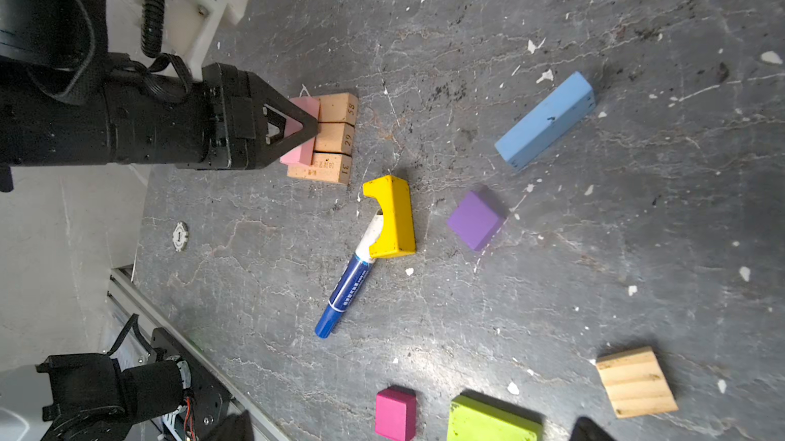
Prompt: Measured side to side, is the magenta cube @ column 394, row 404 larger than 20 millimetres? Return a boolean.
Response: True

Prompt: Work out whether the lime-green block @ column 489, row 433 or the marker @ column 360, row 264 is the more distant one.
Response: The marker.

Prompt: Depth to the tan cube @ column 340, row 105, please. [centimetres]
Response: 31.8 centimetres.

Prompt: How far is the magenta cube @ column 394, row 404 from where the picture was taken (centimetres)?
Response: 26.7 centimetres.

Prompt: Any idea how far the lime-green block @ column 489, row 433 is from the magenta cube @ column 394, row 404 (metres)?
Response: 0.076 metres.

